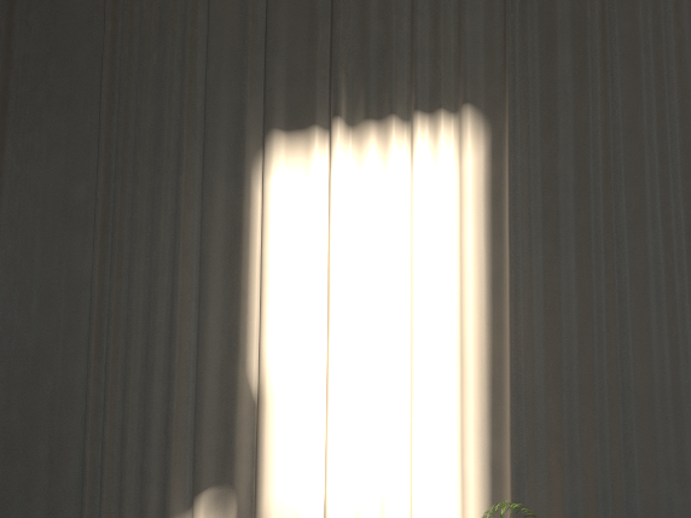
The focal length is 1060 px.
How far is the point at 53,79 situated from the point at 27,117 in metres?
0.42

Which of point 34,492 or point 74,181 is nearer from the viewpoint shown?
point 34,492

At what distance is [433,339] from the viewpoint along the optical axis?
7.88 metres

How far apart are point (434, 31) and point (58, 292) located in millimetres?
3782

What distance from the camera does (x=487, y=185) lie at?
318 inches

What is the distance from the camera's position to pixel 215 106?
354 inches

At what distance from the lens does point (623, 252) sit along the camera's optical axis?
7.59 meters

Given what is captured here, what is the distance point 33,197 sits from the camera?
946 cm

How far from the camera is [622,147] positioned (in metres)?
7.81

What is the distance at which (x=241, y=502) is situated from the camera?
26.5ft

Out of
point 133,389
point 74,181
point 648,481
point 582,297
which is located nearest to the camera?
point 648,481

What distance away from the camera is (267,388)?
8183 millimetres

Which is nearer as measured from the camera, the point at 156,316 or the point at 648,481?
the point at 648,481

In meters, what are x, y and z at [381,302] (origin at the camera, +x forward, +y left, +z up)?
(8.11, -0.27, -0.33)

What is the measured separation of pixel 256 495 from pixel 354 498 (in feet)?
2.54

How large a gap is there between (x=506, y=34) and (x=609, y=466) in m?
3.28

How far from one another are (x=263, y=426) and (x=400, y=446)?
1.09 m

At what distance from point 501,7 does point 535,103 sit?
2.70 feet

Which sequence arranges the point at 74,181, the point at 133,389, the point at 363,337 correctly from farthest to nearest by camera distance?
the point at 74,181, the point at 133,389, the point at 363,337

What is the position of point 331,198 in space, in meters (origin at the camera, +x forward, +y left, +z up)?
(8.38, 0.11, 0.46)

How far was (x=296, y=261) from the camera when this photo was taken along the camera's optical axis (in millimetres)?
8436

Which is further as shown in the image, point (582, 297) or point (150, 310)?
point (150, 310)

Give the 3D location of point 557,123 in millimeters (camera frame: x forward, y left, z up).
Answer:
(7970, -1531, 959)
